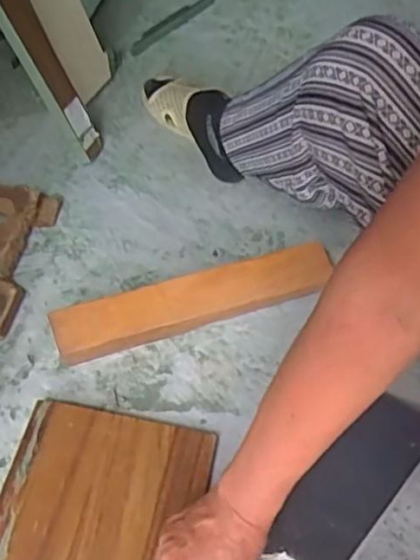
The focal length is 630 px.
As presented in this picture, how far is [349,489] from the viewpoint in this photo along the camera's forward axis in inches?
22.01

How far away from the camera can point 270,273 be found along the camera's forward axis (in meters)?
0.705

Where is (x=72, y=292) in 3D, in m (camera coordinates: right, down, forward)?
(-0.163, 0.015, 0.739)

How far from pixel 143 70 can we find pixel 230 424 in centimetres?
62.7

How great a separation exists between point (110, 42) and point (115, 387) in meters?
0.620

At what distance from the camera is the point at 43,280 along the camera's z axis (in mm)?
753

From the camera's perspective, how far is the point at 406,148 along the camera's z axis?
45.5 cm

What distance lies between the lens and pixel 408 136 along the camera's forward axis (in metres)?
0.452

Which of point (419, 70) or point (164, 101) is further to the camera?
point (164, 101)

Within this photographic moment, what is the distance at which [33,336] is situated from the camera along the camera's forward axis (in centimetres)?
69.9

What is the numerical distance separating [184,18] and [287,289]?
2.001ft

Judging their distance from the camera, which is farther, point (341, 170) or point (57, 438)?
point (57, 438)

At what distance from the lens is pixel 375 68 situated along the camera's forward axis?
1.475 ft

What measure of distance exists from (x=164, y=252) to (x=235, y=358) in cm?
17.1

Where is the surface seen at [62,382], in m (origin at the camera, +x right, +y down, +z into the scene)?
(-0.157, 0.110, 0.665)

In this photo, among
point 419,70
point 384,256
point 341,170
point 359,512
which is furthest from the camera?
point 359,512

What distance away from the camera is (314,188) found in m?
0.588

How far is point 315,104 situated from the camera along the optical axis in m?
0.496

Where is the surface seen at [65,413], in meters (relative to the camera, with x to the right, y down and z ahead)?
(-0.145, 0.134, 0.621)

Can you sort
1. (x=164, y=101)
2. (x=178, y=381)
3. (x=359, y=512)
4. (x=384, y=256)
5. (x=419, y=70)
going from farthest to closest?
(x=164, y=101), (x=178, y=381), (x=359, y=512), (x=419, y=70), (x=384, y=256)

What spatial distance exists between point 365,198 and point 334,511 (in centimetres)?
27.0

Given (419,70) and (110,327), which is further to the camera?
(110,327)

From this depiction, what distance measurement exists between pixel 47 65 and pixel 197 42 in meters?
0.328
